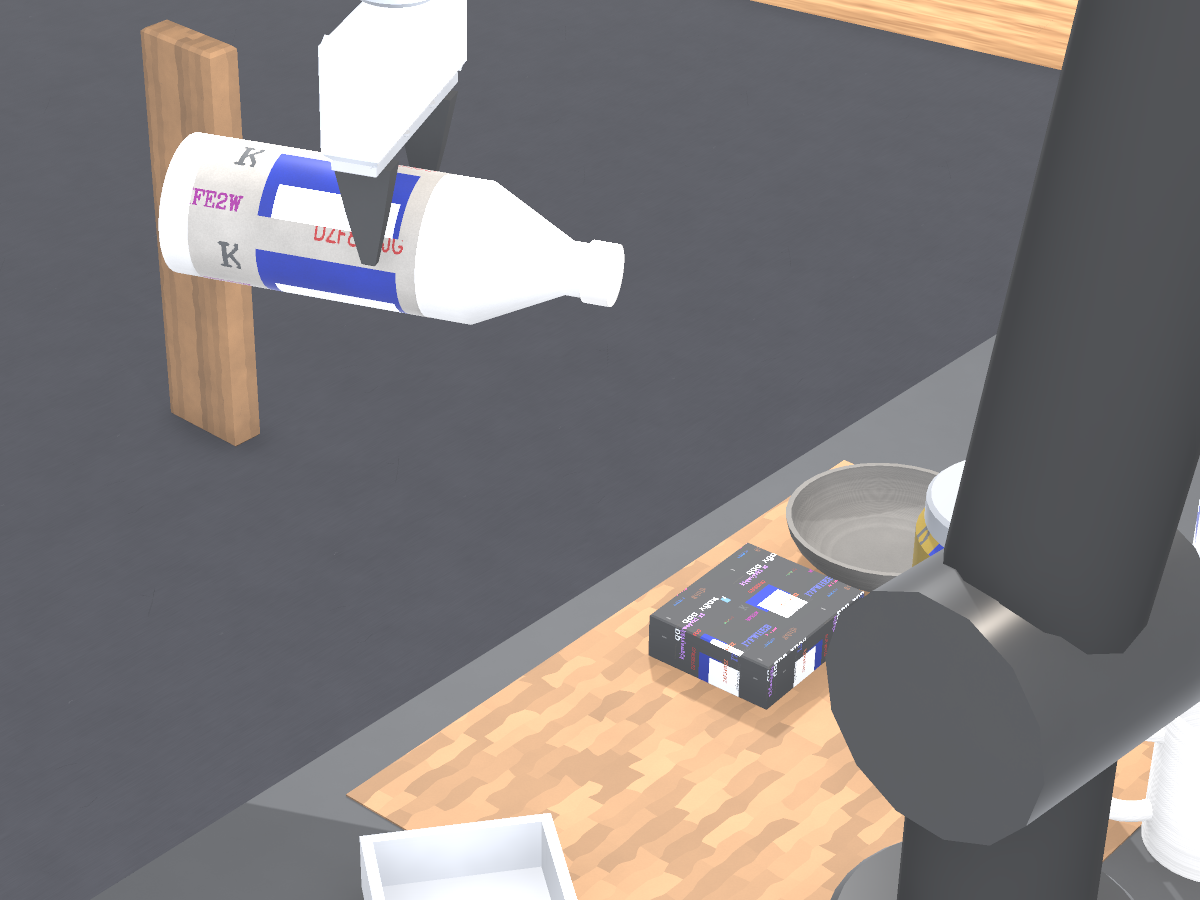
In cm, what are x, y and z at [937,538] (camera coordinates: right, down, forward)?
(15.4, 4.0, 120.3)

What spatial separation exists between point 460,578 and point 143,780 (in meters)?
0.449

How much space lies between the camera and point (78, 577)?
9.167 ft

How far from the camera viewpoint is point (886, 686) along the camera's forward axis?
1.038 m

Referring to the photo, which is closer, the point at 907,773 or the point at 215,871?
the point at 907,773

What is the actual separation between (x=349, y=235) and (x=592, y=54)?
2829mm

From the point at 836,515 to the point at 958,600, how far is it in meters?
0.463

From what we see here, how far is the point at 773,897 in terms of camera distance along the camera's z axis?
1205mm

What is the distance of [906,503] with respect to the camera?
1.470 metres

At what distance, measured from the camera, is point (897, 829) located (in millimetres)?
1248

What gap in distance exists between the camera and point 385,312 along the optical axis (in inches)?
130.17

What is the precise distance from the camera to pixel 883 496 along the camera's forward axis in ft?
4.831

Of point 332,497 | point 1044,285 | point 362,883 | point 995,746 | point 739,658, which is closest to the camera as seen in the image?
point 1044,285

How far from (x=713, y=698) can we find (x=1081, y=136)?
0.509 meters

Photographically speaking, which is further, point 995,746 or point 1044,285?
point 995,746

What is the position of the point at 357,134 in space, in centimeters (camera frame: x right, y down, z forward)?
(-10.8, -14.0, 117.3)

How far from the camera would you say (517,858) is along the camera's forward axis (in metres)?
1.211

